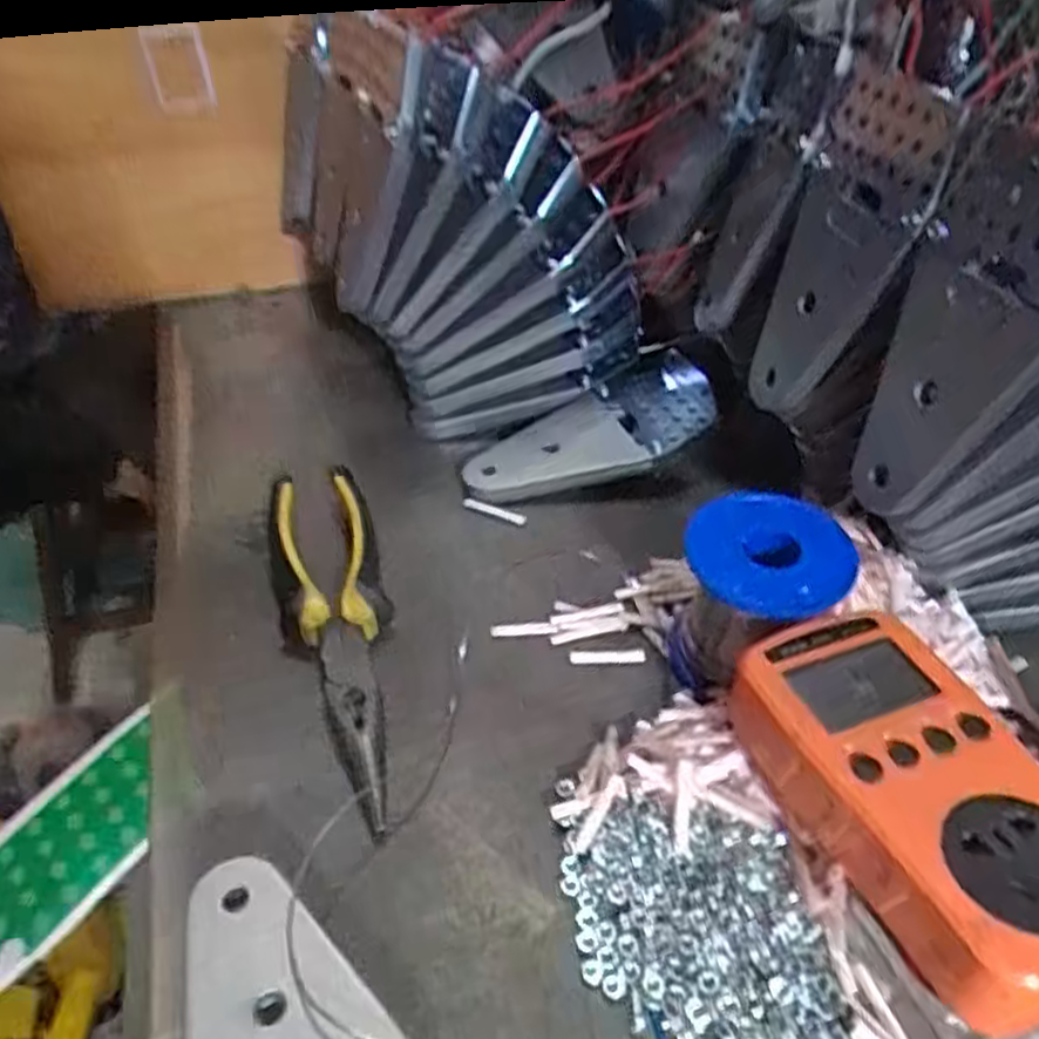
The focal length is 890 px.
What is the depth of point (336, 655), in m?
0.357
